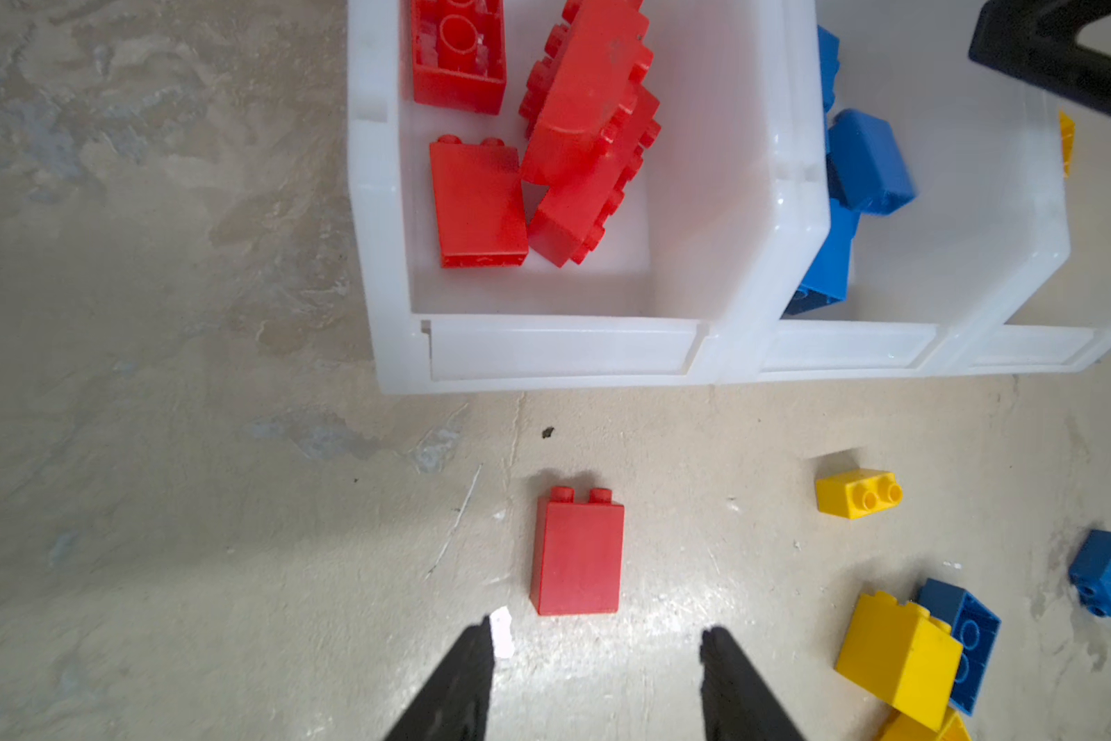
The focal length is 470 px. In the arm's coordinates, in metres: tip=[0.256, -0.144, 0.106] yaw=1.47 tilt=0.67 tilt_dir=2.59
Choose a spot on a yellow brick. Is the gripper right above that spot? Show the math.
Yellow brick: pixel (856, 493)
Spot straight below the gripper: (517, 560)
Gap right in the picture ≈ 0.151 m
Gap up in the picture ≈ 0.021 m
Picture right, in the arm's axes = (cos(yaw), sin(yaw)) = (cos(1.47), sin(1.47)) = (0.101, 0.995)
Picture up, in the arm's axes = (-sin(yaw), cos(yaw)) = (-0.995, 0.101)
Move = gap right × picture right + gap up × picture up = 0.151 × (0.101, 0.995) + 0.021 × (-0.995, 0.101) = (-0.006, 0.152) m
Goal = tip + move = (0.256, -0.144) + (-0.006, 0.152) = (0.250, 0.008) m
Distance to move = √((-0.006)² + 0.152²) = 0.152 m
Lined up (within 0.02 m)? 0.152 ≥ 0.02, so no
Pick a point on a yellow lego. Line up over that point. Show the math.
Yellow lego: pixel (902, 650)
Spot straight below the gripper: (517, 560)
Gap right in the picture ≈ 0.168 m
Gap up in the picture ≈ -0.043 m
Picture right, in the arm's axes = (cos(yaw), sin(yaw)) = (cos(1.47), sin(1.47)) = (0.101, 0.995)
Picture up, in the arm's axes = (-sin(yaw), cos(yaw)) = (-0.995, 0.101)
Move = gap right × picture right + gap up × picture up = 0.168 × (0.101, 0.995) + (-0.043) × (-0.995, 0.101) = (0.060, 0.163) m
Goal = tip + move = (0.256, -0.144) + (0.060, 0.163) = (0.316, 0.019) m
Distance to move = √(0.060² + 0.163²) = 0.174 m
Lined up to begin with (within 0.02 m)? 0.174 ≥ 0.02, so no
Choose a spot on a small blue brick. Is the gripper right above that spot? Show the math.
Small blue brick: pixel (866, 154)
Spot straight below the gripper: (517, 560)
Gap right in the picture ≈ 0.134 m
Gap up in the picture ≈ 0.154 m
Picture right, in the arm's axes = (cos(yaw), sin(yaw)) = (cos(1.47), sin(1.47)) = (0.101, 0.995)
Picture up, in the arm's axes = (-sin(yaw), cos(yaw)) = (-0.995, 0.101)
Move = gap right × picture right + gap up × picture up = 0.134 × (0.101, 0.995) + 0.154 × (-0.995, 0.101) = (-0.140, 0.149) m
Goal = tip + move = (0.256, -0.144) + (-0.140, 0.149) = (0.116, 0.005) m
Distance to move = √((-0.140)² + 0.149²) = 0.204 m
Lined up (within 0.02 m)? 0.204 ≥ 0.02, so no
